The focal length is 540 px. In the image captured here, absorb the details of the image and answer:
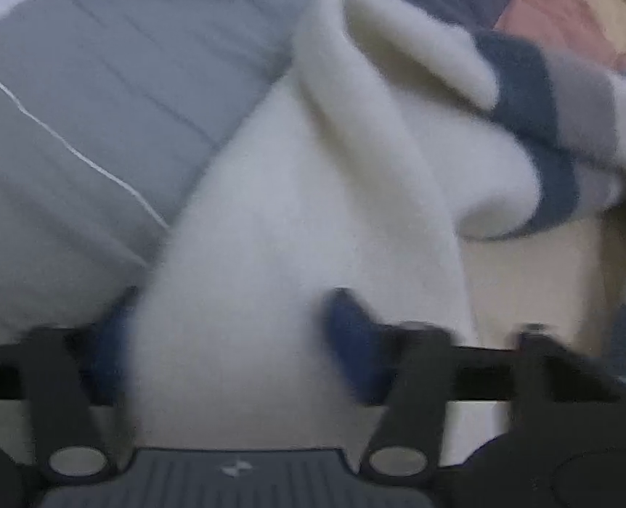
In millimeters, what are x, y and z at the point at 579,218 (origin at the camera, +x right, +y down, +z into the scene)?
(136, -14, 257)

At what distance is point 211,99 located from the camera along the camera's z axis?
224 mm

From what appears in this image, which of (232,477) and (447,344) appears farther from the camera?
(447,344)

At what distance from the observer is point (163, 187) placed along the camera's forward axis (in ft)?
0.639

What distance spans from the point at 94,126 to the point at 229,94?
61 mm

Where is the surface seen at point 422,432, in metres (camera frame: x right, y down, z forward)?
(0.016, 0.025, 0.073)

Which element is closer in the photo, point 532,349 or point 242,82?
point 532,349

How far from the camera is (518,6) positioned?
0.333 metres

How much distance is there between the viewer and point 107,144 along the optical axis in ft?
0.640

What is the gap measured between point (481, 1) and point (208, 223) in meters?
0.252

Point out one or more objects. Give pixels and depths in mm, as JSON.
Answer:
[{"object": "patchwork quilt", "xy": [23, 9], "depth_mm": 206}]

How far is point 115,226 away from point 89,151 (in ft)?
0.113

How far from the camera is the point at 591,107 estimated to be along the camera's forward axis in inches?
9.06

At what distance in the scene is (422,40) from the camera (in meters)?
0.209

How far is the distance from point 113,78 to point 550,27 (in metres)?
0.299

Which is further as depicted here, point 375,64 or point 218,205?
point 375,64

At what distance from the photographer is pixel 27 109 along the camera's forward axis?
0.188m

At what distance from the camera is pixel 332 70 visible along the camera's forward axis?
18.7cm
